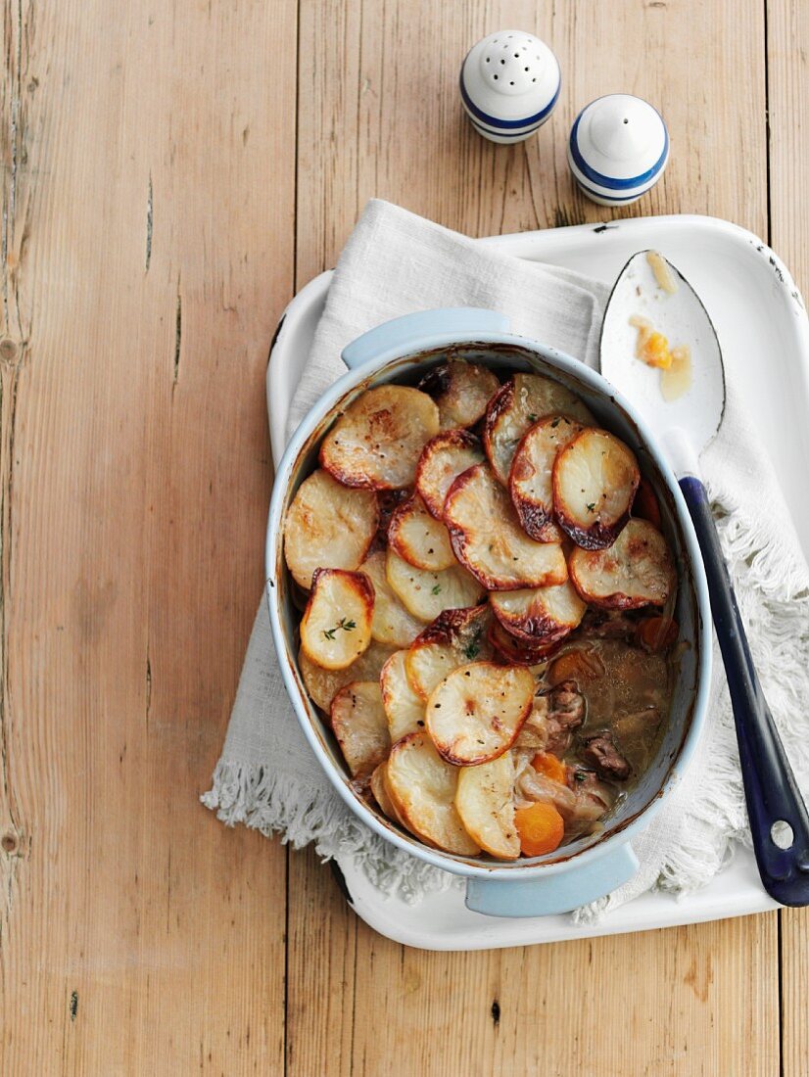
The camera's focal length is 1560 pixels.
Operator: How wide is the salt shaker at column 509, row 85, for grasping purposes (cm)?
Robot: around 5.1 cm
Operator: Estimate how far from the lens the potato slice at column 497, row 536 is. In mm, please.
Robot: around 720 mm
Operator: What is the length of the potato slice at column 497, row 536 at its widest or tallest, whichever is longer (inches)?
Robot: around 2.5 in
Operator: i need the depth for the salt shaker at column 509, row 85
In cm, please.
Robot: around 78.8 cm
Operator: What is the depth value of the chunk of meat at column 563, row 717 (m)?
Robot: around 0.744 m
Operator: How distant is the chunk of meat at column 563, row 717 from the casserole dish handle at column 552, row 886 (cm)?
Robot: around 8.1 cm
